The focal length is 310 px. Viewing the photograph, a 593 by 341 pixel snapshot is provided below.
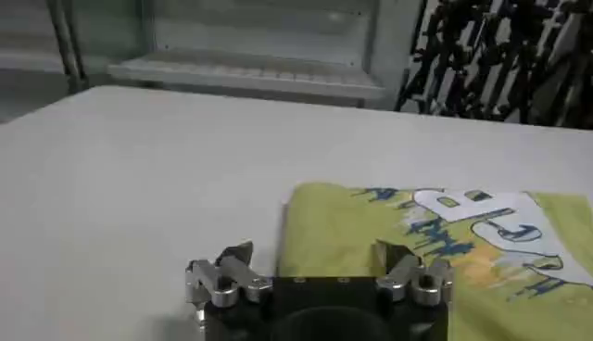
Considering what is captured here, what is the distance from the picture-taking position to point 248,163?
1.143 feet

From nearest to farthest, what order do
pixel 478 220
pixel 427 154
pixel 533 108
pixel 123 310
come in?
pixel 123 310, pixel 478 220, pixel 427 154, pixel 533 108

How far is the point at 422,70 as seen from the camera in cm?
120.4

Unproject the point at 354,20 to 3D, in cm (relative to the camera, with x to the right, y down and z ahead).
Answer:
(23.4, -63.0, 125.0)

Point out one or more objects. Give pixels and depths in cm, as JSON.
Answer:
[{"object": "lime fabric", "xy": [371, 221], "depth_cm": 26.7}]

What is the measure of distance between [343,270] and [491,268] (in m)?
0.12

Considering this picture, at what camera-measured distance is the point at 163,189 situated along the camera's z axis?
0.28 m

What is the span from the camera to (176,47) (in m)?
1.28

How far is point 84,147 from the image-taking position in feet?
1.12

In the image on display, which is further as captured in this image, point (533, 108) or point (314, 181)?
point (533, 108)

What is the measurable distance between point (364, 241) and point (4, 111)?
1564mm

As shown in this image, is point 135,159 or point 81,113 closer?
point 135,159

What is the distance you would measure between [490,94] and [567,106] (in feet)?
0.85

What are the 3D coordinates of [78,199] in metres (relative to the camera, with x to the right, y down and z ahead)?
(-0.187, 0.022, 0.260)

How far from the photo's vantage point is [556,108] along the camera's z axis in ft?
3.87

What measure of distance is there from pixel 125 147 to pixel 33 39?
120.5cm

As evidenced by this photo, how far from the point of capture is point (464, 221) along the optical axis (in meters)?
0.28

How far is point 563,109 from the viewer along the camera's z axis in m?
1.14
